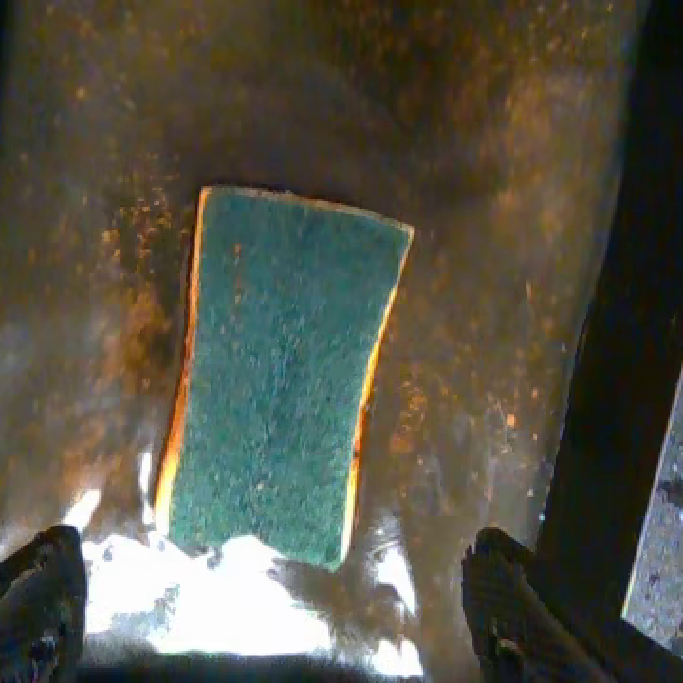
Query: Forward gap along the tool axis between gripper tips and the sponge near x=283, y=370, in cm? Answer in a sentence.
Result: Ignoring sideways offset, the sponge near x=283, y=370 is ahead of the fingertips along the gripper's pointing direction by 6.0 centimetres.
